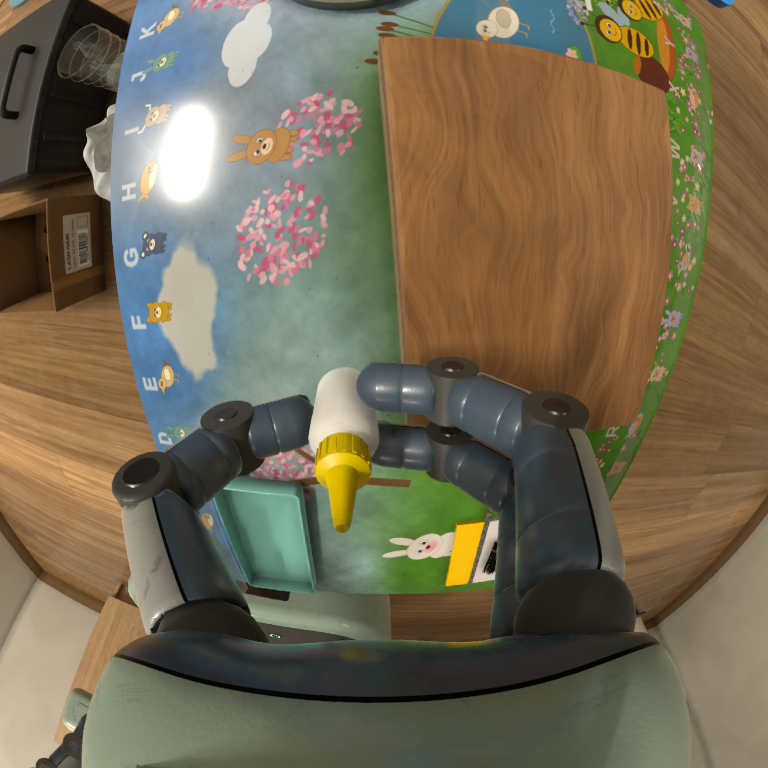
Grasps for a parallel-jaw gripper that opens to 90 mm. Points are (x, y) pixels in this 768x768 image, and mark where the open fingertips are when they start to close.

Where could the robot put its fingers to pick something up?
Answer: [[34, 318], [39, 292]]

